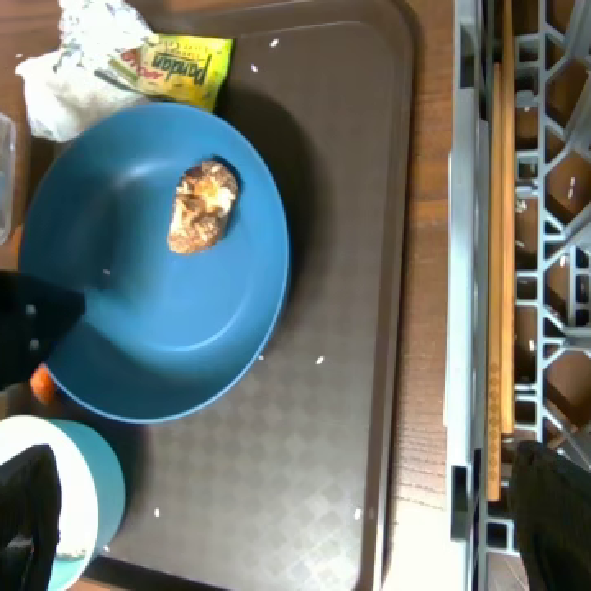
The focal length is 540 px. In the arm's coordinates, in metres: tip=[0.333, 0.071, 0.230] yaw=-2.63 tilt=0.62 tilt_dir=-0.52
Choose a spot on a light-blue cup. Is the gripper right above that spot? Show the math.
Light-blue cup: pixel (87, 462)
Spot straight below the gripper: (429, 389)
Error right in the image: about -0.214 m
Error up in the image: about -0.051 m
Image right, in the arm's axes = (cos(yaw), sin(yaw)) = (cos(-2.63), sin(-2.63)) = (-0.872, -0.490)
Image up, in the arm's axes = (-sin(yaw), cos(yaw)) = (0.490, -0.872)
Move = error right * image right + error up * image up = -0.214 * (-0.872, -0.490) + (-0.051) * (0.490, -0.872) = (0.162, 0.149) m
New position = tip + move = (0.333, 0.071) + (0.162, 0.149) = (0.495, 0.220) m
Distance to move = sqrt(0.162^2 + 0.149^2) = 0.220 m
Lined up (within 0.02 m)? 0.220 >= 0.02, so no
